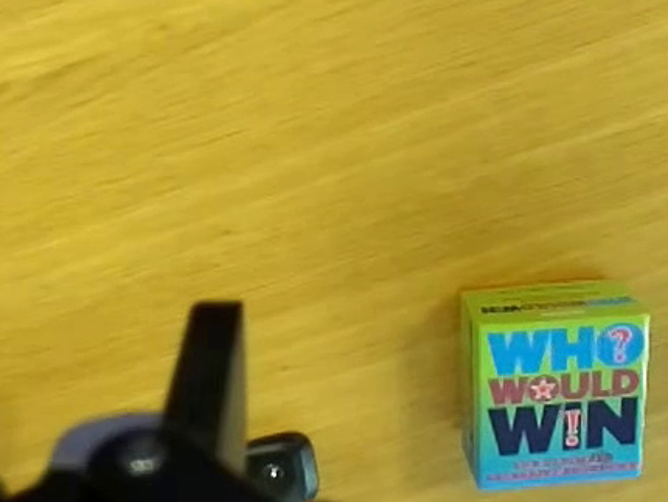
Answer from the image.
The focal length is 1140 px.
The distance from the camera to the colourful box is 565 millimetres.
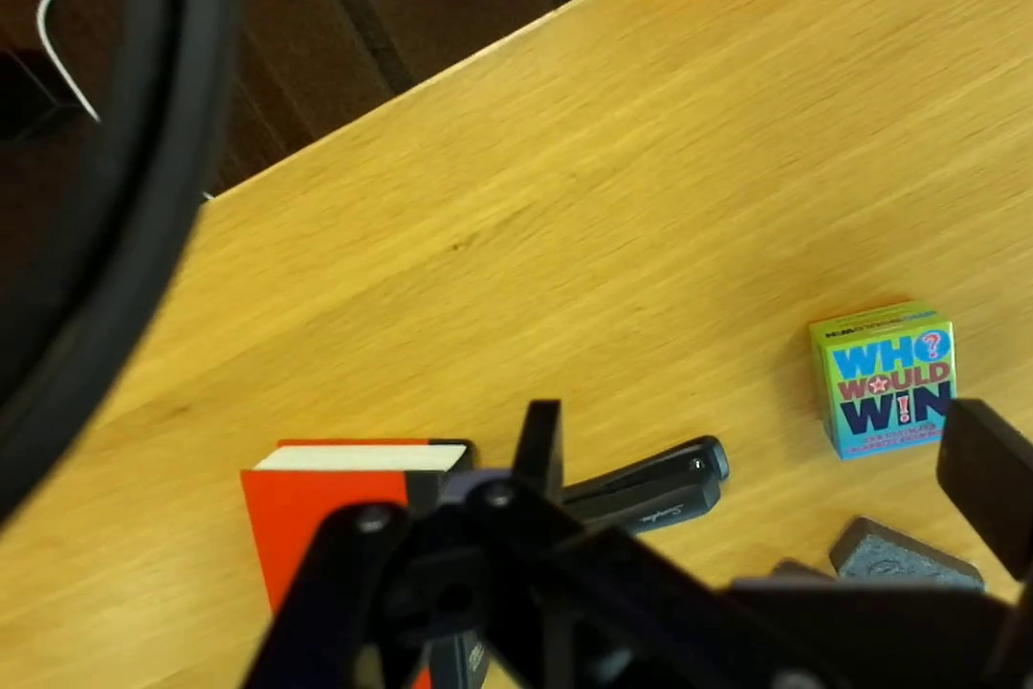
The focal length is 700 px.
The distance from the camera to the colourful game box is 483 millimetres.
